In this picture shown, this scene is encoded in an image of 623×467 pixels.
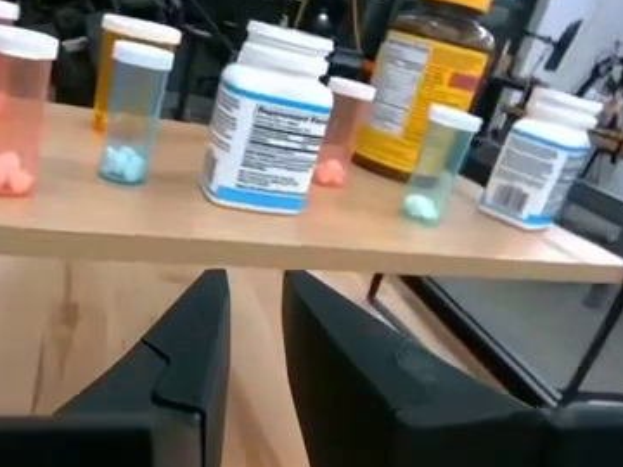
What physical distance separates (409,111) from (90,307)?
267mm

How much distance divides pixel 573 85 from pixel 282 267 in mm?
3355

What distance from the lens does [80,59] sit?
521 millimetres

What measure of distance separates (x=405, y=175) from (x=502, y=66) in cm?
309.6

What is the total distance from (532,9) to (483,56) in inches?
149.29

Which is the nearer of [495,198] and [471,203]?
[495,198]

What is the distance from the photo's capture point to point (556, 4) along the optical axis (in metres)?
3.572

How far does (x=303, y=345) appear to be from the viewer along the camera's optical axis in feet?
0.301

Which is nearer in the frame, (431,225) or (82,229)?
(82,229)

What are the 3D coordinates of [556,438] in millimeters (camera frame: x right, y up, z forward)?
(16, -13, 41)

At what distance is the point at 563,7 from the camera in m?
3.550

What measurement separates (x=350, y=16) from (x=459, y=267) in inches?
147.63

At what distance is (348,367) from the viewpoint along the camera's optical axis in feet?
0.245

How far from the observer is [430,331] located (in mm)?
558

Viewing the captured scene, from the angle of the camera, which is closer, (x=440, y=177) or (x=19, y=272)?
(x=440, y=177)

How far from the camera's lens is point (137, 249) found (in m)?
0.207

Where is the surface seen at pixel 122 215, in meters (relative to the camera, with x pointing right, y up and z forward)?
(-0.076, 0.007, 0.218)

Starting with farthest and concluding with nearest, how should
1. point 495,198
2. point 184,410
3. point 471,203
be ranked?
1. point 471,203
2. point 495,198
3. point 184,410

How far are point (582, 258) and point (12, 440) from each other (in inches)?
14.29

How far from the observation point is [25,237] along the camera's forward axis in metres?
0.185

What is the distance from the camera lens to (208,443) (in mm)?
64

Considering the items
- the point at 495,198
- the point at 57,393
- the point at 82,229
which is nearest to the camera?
the point at 82,229

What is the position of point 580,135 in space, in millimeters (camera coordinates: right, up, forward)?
(156, 58, 358)
